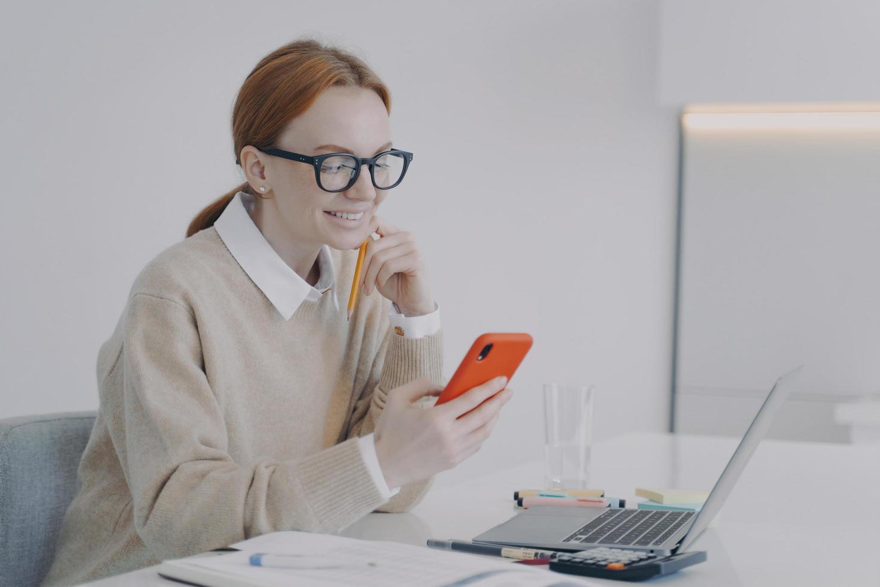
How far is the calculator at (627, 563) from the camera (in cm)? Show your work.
Edge pixels: (550, 560), (696, 564)
True span across the view ≈ 14.6 cm
Apparent span = √((696 - 550)² + (564 - 560)²) = 146 px
Focal length ≈ 920 px
Depth = focal length × true span / apparent span = 920 × 14.6 / 146 = 92.0 cm
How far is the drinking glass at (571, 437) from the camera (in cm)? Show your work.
Edge pixels: (568, 384), (568, 490)
True span across the view ≈ 16.4 cm
Apparent span = 490 - 384 = 106 px
Depth = focal length × true span / apparent span = 920 × 16.4 / 106 = 142.3 cm
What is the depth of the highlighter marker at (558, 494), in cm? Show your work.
Edge pixels: (513, 494), (604, 492)
True span across the view ≈ 13.5 cm
Apparent span = √((604 - 513)² + (494 - 492)²) = 91 px
Depth = focal length × true span / apparent span = 920 × 13.5 / 91 = 136.5 cm
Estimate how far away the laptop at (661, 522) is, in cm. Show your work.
Edge pixels: (473, 539), (798, 369)
True span across the view ≈ 42.6 cm
Apparent span = √((798 - 473)² + (539 - 369)²) = 367 px
Depth = focal length × true span / apparent span = 920 × 42.6 / 367 = 106.8 cm
